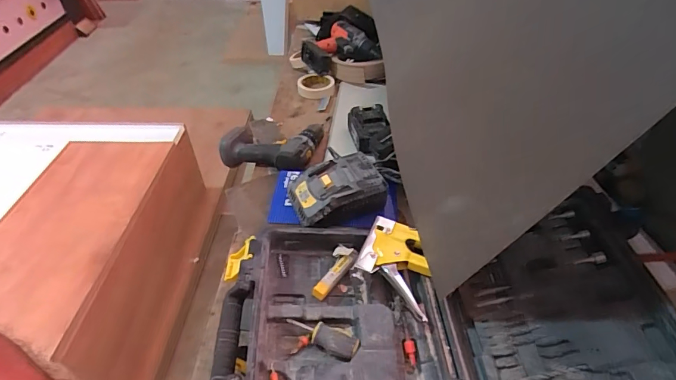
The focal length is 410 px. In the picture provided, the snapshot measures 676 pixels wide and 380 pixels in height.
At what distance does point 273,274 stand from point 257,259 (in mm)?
54

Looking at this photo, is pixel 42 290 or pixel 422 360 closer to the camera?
pixel 422 360

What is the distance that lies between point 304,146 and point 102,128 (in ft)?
3.592

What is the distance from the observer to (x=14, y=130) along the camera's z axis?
1.567 meters

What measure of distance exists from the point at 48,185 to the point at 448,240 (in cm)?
142.0

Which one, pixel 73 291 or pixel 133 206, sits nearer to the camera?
pixel 73 291

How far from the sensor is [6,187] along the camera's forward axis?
1435 mm

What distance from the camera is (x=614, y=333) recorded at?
477 mm

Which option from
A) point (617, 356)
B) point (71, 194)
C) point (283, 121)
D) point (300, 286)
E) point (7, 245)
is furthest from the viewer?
point (71, 194)

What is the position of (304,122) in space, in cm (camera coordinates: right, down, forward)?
(-8.3, -17.0, 102.4)

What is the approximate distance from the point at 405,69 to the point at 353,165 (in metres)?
0.449

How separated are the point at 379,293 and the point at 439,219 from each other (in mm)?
141

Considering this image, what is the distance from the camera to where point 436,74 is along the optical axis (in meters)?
1.033

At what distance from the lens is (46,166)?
4.838 feet

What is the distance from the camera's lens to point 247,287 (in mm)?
545

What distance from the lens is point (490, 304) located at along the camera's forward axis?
21.95 inches

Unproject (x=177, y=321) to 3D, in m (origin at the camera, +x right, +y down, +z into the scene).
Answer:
(-0.607, 0.499, 1.547)

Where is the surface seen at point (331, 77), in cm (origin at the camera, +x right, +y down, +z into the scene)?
(-1.8, -29.5, 107.1)

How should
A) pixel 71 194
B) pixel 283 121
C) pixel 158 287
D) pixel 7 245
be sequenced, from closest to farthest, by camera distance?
pixel 283 121 → pixel 7 245 → pixel 71 194 → pixel 158 287

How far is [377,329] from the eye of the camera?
1.758 ft

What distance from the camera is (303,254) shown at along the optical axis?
0.643 metres

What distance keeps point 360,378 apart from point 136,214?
1.007 meters

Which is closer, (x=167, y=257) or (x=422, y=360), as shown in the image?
(x=422, y=360)
